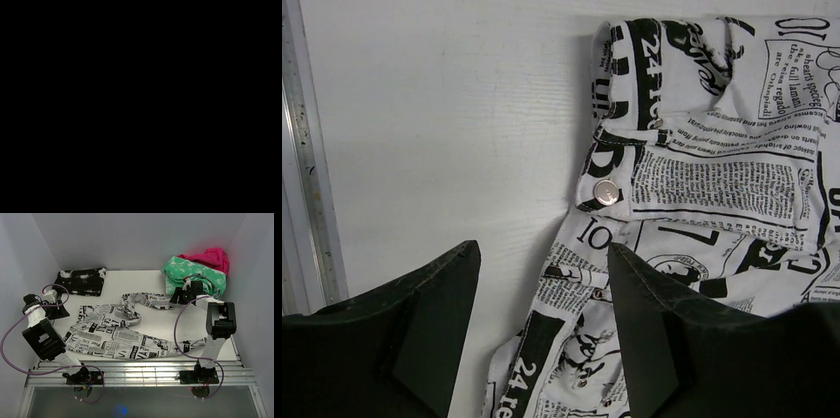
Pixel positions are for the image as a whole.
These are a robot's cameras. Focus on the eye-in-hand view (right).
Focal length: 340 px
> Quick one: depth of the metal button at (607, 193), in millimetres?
237 millimetres
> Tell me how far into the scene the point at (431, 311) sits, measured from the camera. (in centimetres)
9.6 centimetres
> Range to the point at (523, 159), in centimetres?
23.2 centimetres
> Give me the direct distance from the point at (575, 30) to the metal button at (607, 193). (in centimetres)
10.9 centimetres
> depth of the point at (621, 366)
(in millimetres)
275 millimetres
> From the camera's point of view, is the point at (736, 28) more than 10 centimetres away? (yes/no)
Yes
